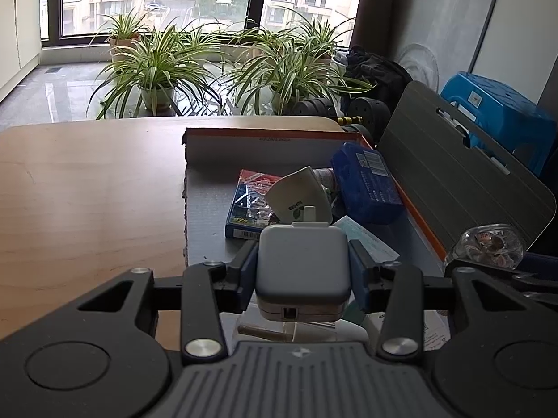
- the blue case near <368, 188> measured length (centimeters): 9.8
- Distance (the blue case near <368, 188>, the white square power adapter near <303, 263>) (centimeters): 22.3
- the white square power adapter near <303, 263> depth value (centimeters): 11.7
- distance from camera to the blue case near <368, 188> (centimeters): 33.0
